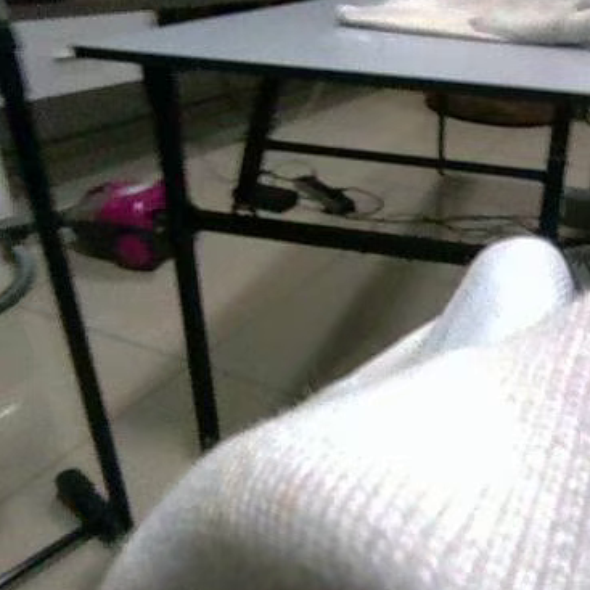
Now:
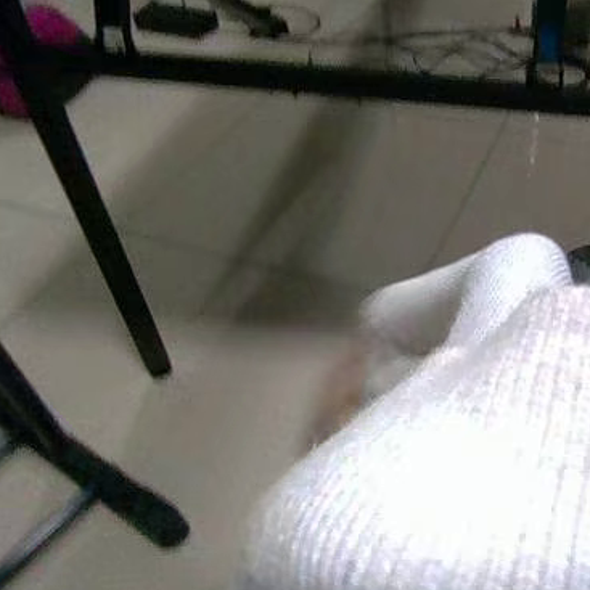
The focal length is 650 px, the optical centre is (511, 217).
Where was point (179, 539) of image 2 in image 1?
out of view
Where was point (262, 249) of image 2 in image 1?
[314, 387]
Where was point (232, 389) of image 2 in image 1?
hidden
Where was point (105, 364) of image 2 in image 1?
[174, 472]
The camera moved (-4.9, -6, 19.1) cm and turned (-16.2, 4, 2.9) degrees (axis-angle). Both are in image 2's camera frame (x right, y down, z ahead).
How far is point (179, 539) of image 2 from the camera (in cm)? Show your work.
Same point in image 1: out of view, so can't triangulate
Depth by eye ≈ 68.0 cm
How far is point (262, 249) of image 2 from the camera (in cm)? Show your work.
Same point in image 1: (314, 387)
Lens distortion: small
Without the rotation = (314, 387) rotated by (16.2, -4, -2.9) degrees = (275, 212)
Disparity in y = 212 - 249 = -37 px
Pixels from centre = 212 - 217 = -5 px
Depth = (focal length * move down - pixels from centre * move ahead) / disparity = (650 * (-6) - (-5) * 19.1) / (-37) = (-3900 - (-95.5)) / (-37) = -3804.5 / (-37) = 102.8 cm
